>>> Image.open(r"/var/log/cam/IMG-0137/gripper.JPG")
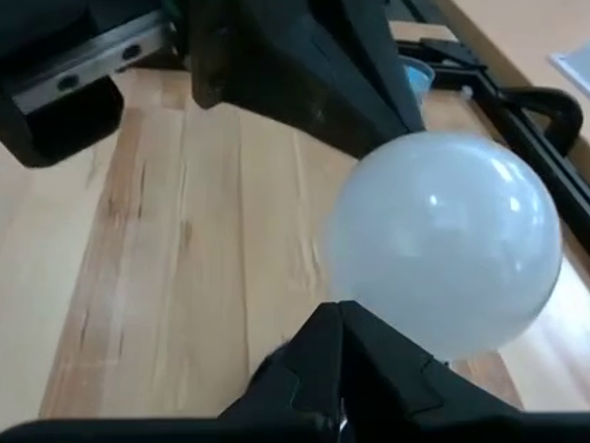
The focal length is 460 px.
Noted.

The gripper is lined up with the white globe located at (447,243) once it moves 25 millimetres right and 16 millimetres up.
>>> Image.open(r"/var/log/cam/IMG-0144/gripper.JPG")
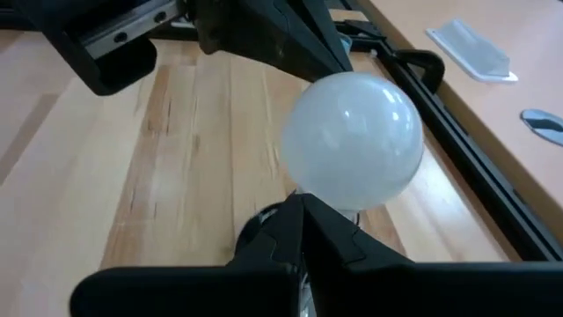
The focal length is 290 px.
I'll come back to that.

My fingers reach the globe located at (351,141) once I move 18 millimetres right, 21 millimetres up and 12 millimetres forward.
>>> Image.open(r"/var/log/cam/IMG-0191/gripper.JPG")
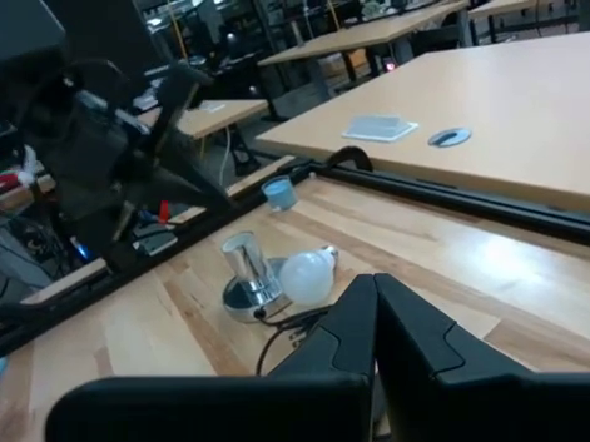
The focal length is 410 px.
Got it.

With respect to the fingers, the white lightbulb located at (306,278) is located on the left.
